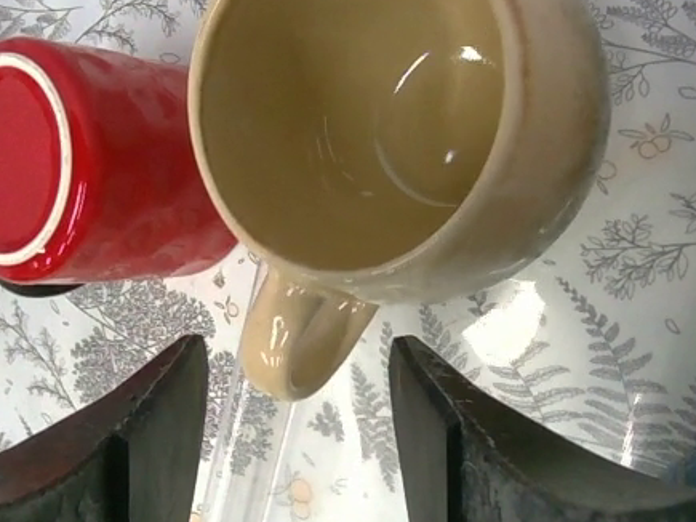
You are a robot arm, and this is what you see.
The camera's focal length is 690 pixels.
Q: If someone looked at this image through the back of the sheet, on which side of the handle would they see the red mug at (80, 205), right or left?
A: Right
Q: If the arm must stay on the far side of the red mug at (80, 205) from the handle, which side of the red mug at (80, 205) should it be on, left or right?
A: Left
